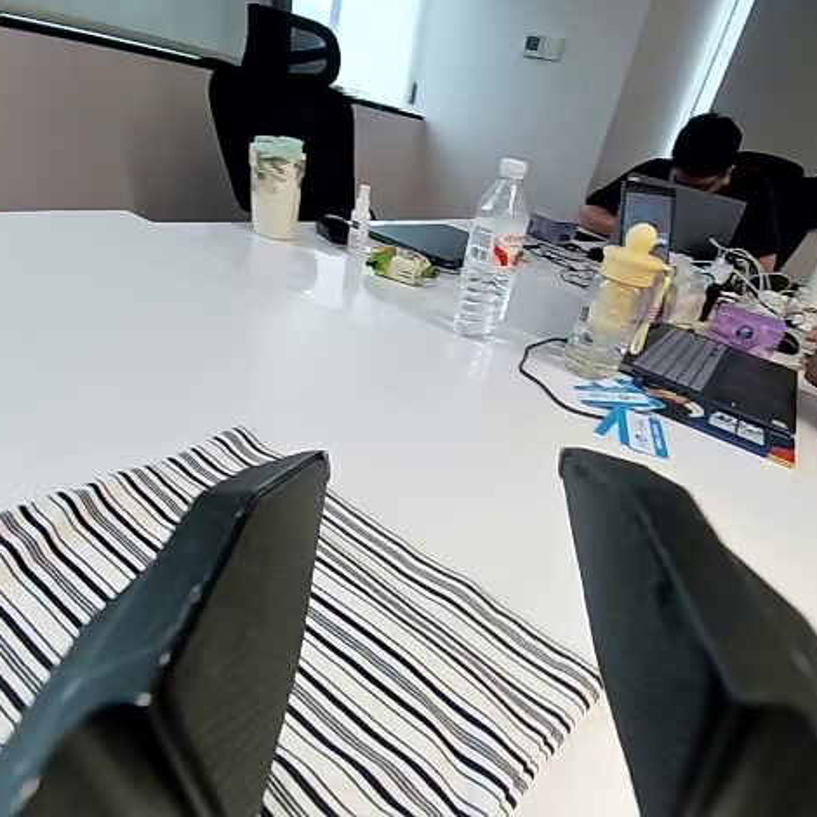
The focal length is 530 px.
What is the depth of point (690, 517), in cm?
6.8
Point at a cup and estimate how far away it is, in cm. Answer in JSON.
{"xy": [277, 160], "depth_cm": 81.1}
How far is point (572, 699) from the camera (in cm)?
26.7
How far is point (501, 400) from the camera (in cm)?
54.1
